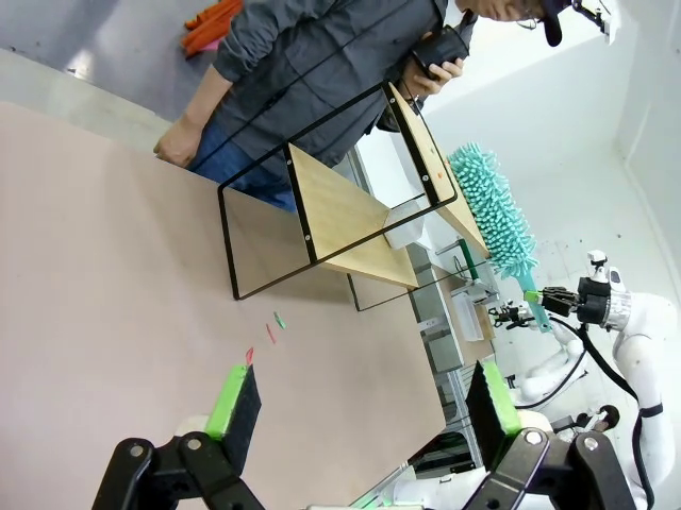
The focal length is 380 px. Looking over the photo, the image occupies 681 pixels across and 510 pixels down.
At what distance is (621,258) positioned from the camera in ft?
10.545

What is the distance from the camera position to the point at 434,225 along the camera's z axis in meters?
2.446

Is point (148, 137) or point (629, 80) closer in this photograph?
point (148, 137)

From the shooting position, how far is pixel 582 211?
11.599 feet

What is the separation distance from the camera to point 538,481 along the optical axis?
0.085 m

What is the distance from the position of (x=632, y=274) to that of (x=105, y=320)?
4156 millimetres

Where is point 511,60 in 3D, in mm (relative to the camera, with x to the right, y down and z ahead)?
(1144, -1510, 2241)

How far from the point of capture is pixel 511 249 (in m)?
0.667

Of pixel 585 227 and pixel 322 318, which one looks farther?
pixel 585 227

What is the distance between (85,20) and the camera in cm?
139.7

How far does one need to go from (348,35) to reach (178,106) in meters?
1.716

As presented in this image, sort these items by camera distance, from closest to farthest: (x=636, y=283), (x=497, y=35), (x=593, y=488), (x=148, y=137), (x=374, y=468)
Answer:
(x=593, y=488)
(x=374, y=468)
(x=148, y=137)
(x=497, y=35)
(x=636, y=283)

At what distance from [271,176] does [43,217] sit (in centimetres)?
51.0

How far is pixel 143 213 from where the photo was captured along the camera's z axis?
500 mm

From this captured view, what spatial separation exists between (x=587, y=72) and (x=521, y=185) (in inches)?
64.85

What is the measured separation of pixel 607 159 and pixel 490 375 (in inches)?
180.41

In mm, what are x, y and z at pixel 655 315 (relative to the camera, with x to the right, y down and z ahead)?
(571, 75, 549)

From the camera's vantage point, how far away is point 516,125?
293.1 cm

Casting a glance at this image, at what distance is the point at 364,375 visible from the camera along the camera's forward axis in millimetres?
857

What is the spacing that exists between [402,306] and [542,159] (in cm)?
317.2

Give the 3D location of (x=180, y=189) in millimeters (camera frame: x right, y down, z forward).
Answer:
(-278, -141, 586)

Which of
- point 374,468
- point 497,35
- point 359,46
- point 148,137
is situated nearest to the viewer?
point 359,46

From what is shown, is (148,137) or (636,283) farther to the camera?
(636,283)
